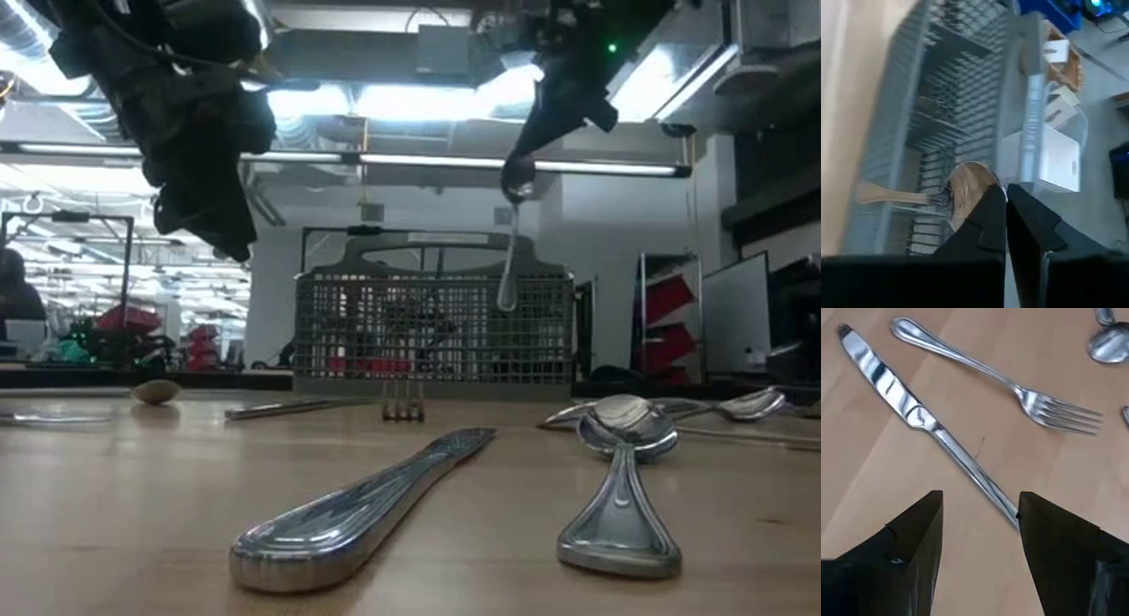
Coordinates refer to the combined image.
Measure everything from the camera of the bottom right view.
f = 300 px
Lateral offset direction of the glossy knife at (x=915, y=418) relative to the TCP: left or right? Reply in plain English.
To grasp the glossy knife at (x=915, y=418), the jaws have to slide left.
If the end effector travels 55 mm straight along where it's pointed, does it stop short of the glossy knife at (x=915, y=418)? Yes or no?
Yes
